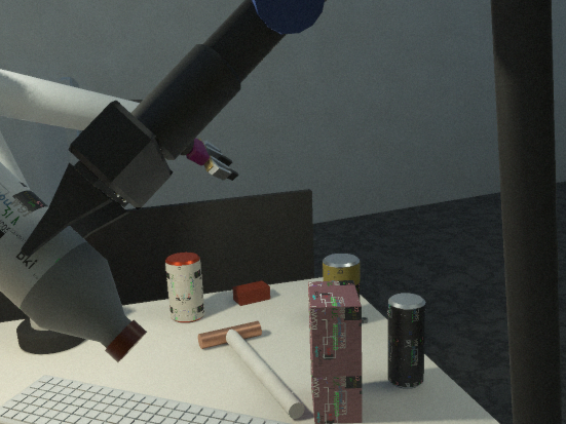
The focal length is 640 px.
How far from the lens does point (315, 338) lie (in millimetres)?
833

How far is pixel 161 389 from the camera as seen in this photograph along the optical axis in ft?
3.172

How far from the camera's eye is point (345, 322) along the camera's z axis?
828 mm

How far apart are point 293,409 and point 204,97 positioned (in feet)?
1.804

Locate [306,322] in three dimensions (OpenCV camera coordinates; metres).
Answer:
(0.044, 0.205, 1.181)

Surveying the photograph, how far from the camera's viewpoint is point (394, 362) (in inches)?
37.10

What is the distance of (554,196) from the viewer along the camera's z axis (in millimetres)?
500

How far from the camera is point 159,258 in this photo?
1.505 metres

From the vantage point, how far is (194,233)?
1515mm

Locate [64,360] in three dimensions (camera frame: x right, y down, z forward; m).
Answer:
(-0.374, 0.254, 1.067)

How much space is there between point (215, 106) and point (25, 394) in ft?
2.216

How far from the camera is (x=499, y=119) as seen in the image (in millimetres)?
494

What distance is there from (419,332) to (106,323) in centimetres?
58.8

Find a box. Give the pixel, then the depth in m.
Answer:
[335,351], 0.838 m

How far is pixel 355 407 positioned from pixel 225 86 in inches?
21.59

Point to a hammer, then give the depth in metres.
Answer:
[254, 362], 0.992 metres

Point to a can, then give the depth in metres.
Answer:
(406,340), 0.924 metres
